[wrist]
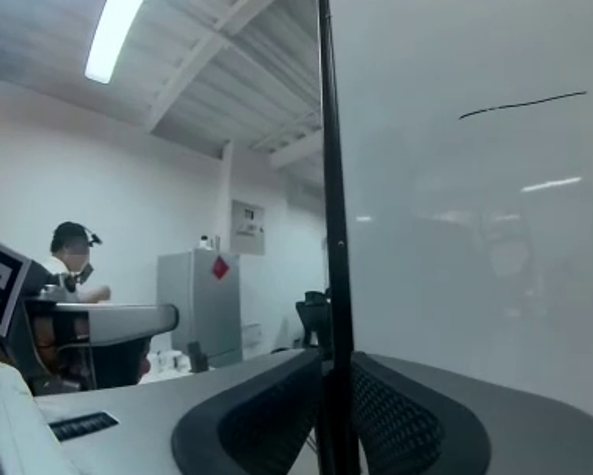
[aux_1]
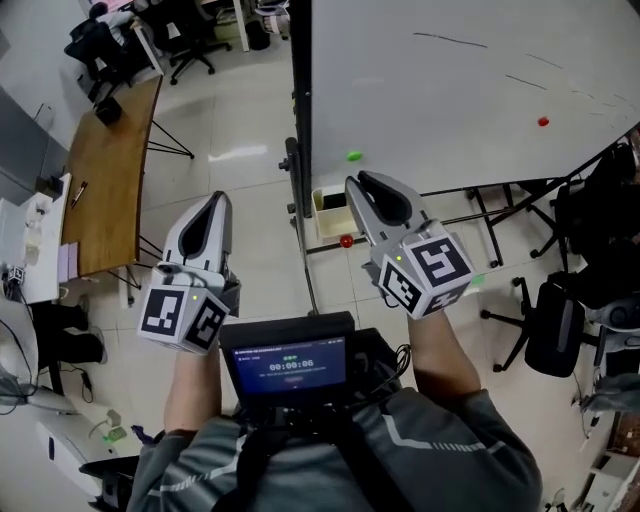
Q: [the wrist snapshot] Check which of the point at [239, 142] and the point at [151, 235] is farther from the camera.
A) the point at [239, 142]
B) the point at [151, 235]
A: A
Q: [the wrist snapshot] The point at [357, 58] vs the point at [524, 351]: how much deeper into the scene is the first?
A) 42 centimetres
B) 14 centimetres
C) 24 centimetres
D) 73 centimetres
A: B
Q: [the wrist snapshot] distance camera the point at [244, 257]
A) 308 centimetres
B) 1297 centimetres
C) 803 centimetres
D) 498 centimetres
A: A
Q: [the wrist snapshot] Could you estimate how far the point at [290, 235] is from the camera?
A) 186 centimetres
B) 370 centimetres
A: B
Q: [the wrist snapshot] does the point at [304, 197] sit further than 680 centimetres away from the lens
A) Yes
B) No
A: B
